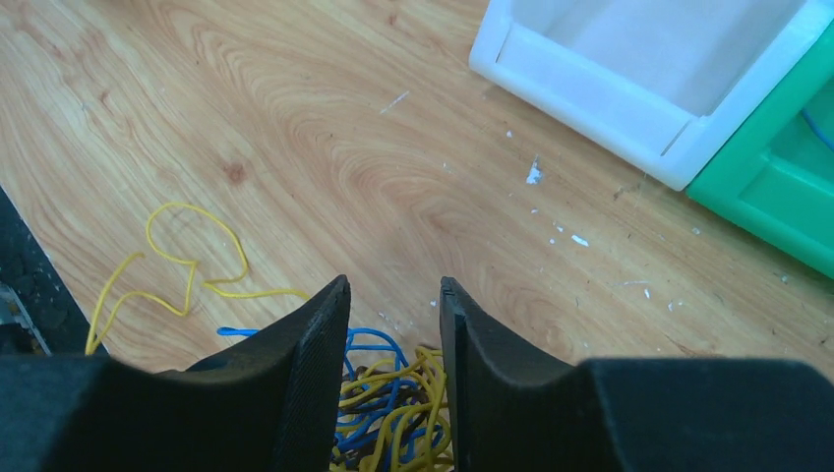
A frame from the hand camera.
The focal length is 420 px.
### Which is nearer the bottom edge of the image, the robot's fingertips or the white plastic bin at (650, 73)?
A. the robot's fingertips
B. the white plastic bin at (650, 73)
A.

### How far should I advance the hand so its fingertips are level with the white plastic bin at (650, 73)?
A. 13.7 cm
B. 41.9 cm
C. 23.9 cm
A.

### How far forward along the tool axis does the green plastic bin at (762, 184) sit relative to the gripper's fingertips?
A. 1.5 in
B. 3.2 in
A.

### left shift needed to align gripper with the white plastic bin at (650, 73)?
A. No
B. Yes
A.

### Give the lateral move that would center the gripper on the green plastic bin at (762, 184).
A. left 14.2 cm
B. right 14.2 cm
B.

